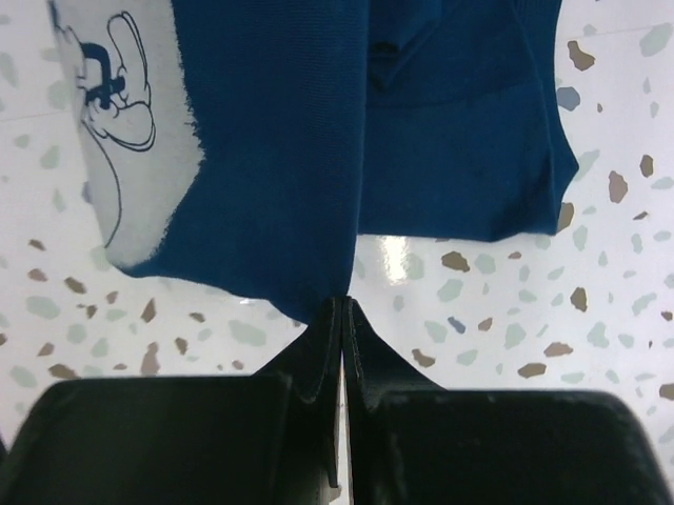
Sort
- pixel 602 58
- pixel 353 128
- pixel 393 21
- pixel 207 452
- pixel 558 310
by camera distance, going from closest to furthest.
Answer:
pixel 207 452 → pixel 353 128 → pixel 393 21 → pixel 602 58 → pixel 558 310

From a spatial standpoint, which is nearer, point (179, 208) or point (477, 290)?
point (179, 208)

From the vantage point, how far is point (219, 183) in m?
0.228

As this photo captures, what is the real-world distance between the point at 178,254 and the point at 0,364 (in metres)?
0.154

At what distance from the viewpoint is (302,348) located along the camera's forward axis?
0.318ft

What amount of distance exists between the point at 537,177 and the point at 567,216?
0.125 feet

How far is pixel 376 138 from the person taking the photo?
0.765ft

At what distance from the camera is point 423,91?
0.738 ft

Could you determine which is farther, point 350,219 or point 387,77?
point 387,77

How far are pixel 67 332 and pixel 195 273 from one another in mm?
102

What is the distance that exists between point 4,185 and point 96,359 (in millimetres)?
122

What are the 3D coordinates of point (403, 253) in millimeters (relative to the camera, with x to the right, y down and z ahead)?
(37, -4, 263)

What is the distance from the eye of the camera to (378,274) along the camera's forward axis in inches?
10.54

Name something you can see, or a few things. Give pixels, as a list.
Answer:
- navy t-shirt (274, 127)

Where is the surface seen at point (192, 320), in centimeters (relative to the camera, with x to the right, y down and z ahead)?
(-10.1, 4.1, 27.3)

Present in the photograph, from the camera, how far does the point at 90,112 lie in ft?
0.726

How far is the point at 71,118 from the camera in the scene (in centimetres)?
22.7

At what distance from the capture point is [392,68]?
0.705 feet
